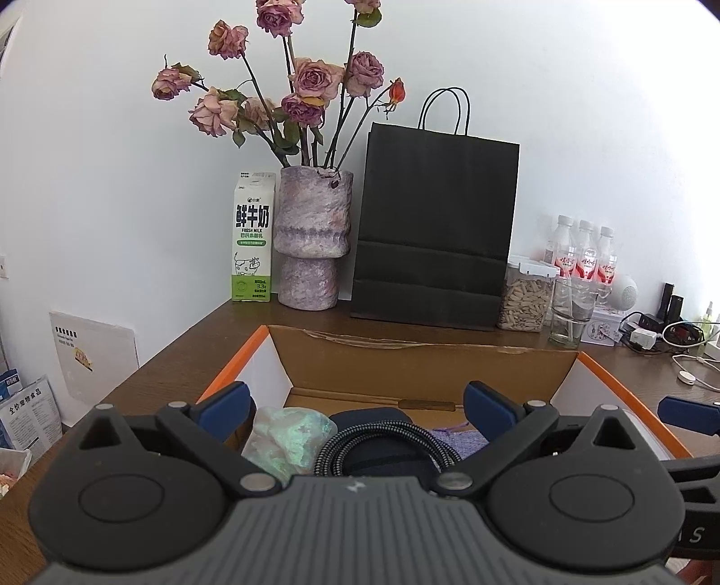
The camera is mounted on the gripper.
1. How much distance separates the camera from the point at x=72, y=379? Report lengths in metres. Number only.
0.821
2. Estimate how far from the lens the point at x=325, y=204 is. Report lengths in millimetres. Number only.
518
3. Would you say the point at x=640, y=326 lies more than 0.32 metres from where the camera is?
yes
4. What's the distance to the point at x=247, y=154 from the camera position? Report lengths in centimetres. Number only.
61.3
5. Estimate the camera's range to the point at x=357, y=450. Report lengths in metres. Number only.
0.207
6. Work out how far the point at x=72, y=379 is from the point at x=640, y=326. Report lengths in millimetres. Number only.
1705
